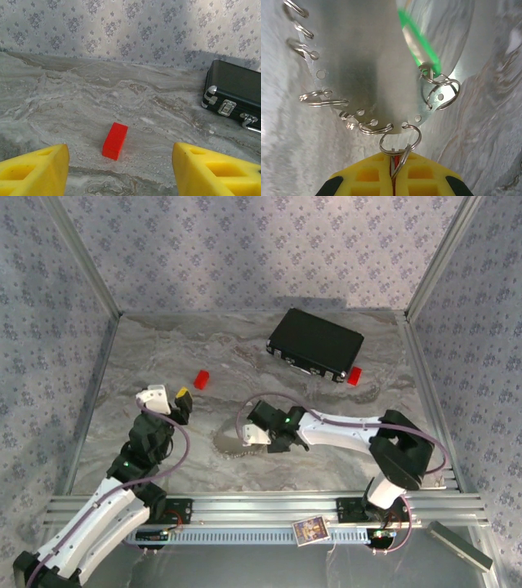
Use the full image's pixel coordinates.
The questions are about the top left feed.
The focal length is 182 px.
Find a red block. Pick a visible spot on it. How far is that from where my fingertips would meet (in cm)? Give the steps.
Where the fingertips would meet: pixel (119, 153), depth ≈ 9.3 cm
Red block: pixel (115, 140), depth ≈ 31.9 cm
Ahead = object depth - fingertip depth = 31.9 - 9.3 = 22.6 cm
Right of the fingertips ≈ -0.4 cm
Down from the fingertips ≈ 6.2 cm
Total distance = √(ahead² + right² + down²) = √(22.6² + (-0.4)² + 6.2²) = 23.4 cm
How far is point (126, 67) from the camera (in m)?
0.59
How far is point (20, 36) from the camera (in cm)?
57.9
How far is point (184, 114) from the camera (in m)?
0.44
